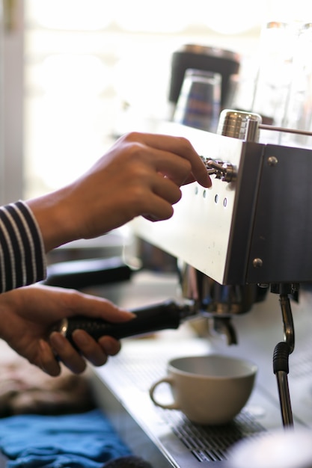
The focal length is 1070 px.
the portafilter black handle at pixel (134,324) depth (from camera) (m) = 1.183
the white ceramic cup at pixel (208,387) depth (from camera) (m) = 1.134
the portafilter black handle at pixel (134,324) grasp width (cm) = 2.7
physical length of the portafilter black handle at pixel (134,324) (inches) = 6.0
